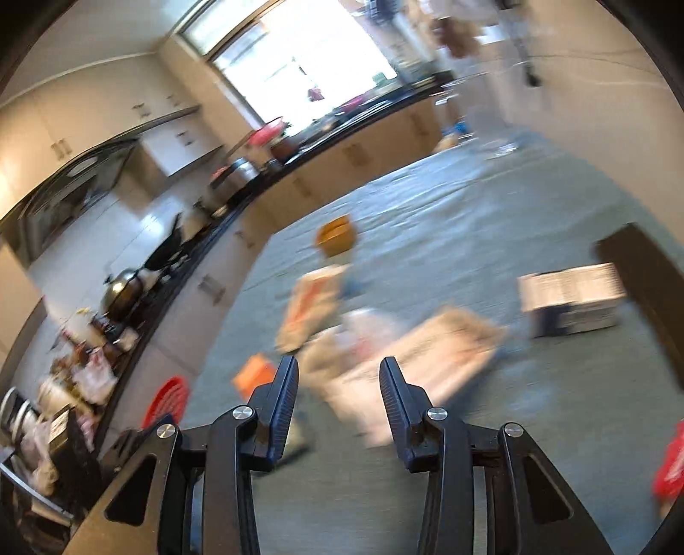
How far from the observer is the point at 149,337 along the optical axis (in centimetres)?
80.5

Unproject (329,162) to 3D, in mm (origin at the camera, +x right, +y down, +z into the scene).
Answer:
(-43, -761, 1375)

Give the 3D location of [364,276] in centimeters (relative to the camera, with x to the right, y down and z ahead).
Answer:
(3.6, -2.3, 33.9)

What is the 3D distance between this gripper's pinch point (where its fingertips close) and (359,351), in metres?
0.07

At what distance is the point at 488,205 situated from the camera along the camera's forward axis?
0.29 meters

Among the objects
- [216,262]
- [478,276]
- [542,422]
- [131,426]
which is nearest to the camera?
[542,422]

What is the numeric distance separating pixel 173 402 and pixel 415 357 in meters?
0.56

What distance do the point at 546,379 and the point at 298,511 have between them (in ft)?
0.71

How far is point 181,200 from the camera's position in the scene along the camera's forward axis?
167.7 centimetres

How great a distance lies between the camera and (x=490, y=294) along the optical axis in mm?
210

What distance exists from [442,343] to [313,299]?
0.583 feet

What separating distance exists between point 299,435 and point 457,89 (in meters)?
0.53

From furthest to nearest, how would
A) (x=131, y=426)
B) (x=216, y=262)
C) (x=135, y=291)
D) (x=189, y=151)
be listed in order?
(x=189, y=151) > (x=216, y=262) > (x=135, y=291) > (x=131, y=426)

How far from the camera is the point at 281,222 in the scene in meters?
1.71

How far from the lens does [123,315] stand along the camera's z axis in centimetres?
92.5

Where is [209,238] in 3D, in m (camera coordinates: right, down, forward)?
(-0.660, -0.288, 1.226)

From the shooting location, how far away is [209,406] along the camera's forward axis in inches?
13.01

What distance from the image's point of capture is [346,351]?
20.5 cm

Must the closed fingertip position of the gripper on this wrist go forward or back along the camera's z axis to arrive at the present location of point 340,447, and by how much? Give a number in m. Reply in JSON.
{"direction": "forward", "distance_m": 0.062}

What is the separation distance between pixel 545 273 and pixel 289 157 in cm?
177.4

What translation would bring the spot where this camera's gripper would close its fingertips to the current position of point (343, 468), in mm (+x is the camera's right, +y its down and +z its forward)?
(5, 103, 45)

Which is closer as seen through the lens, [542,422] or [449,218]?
[542,422]

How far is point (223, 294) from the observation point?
1.20 metres

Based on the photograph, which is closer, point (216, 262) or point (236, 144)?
point (216, 262)

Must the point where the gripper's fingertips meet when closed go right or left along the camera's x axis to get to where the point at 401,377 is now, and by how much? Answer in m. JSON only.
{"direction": "right", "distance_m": 0.025}

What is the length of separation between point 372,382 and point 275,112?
219.4 centimetres

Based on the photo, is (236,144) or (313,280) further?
(236,144)
